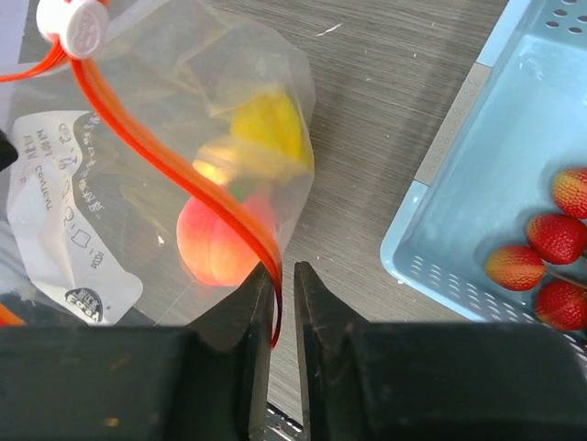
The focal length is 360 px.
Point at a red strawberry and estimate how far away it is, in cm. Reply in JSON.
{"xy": [557, 236], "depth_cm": 25.2}
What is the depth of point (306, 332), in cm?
8.0
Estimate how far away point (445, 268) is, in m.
0.30
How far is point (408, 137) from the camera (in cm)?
31.5
